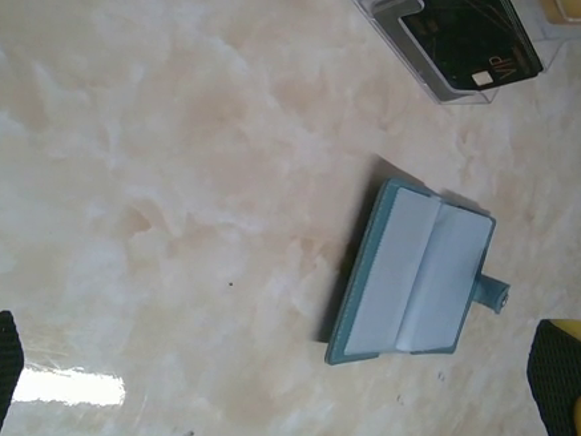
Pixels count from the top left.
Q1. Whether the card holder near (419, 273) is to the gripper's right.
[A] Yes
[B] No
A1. A

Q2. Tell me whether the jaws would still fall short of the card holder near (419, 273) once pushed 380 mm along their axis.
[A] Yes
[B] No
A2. B

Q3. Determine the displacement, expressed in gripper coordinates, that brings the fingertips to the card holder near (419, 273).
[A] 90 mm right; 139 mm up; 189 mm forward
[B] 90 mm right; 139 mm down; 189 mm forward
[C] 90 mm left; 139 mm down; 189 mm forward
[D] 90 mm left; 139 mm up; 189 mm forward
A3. B

